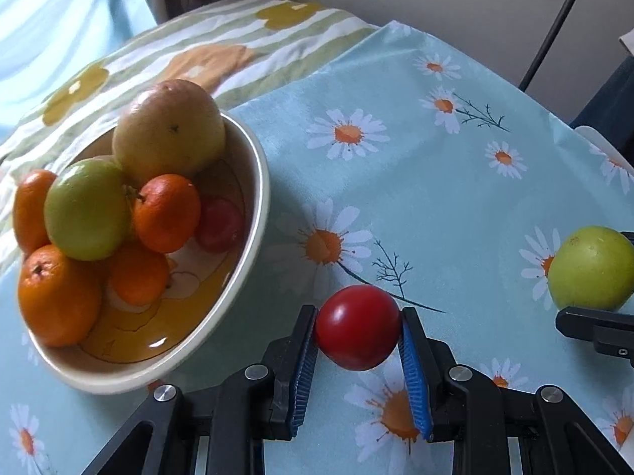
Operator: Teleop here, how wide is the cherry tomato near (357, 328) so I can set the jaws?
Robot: I'd say 31 mm.
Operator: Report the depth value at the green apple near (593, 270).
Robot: It's roughly 109 mm from the lens.
